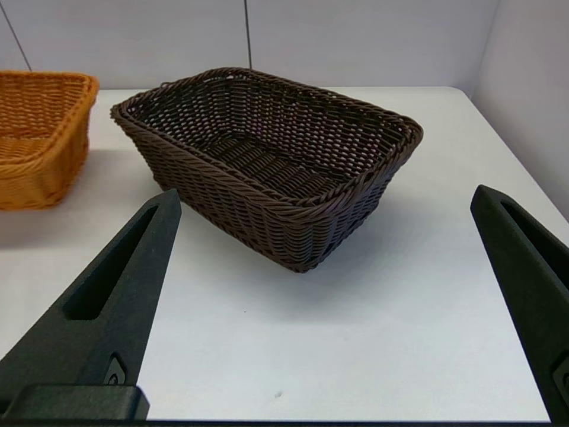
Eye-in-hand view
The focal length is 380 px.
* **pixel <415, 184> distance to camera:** 45.9 cm
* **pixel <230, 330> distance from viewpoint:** 31.4 cm
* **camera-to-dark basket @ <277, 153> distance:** 51.1 cm
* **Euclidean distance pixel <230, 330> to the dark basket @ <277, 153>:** 26.6 cm
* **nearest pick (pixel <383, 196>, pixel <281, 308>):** Pixel <281, 308>
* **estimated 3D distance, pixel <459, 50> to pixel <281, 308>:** 56.5 cm
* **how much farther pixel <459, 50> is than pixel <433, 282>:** 30.3 cm
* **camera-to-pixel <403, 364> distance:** 28.3 cm
